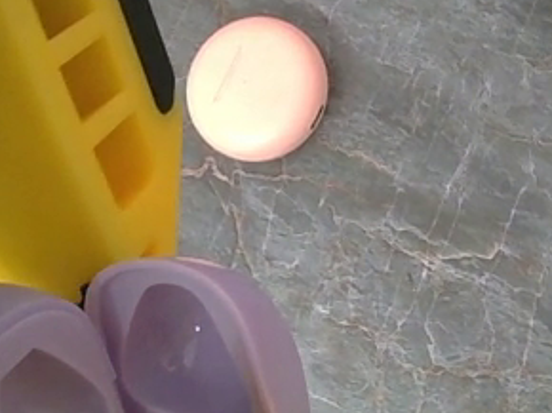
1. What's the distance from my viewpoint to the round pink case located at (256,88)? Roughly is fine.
Relative to the camera, the round pink case located at (256,88) sits at a depth of 25 centimetres.
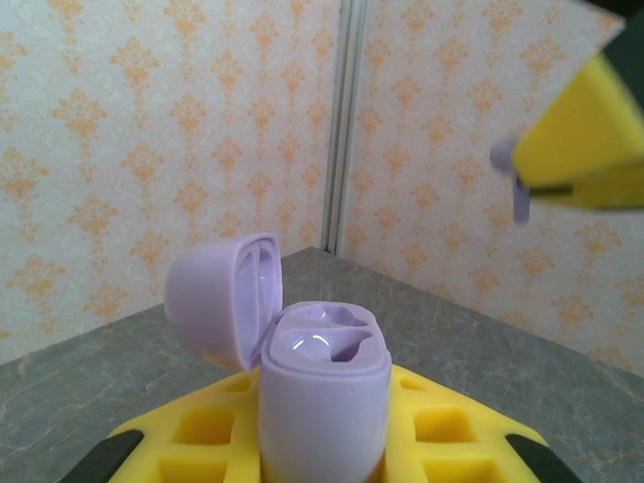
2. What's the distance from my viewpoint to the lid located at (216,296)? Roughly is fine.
Relative to the camera, the lid located at (216,296) sits at a depth of 6 centimetres.
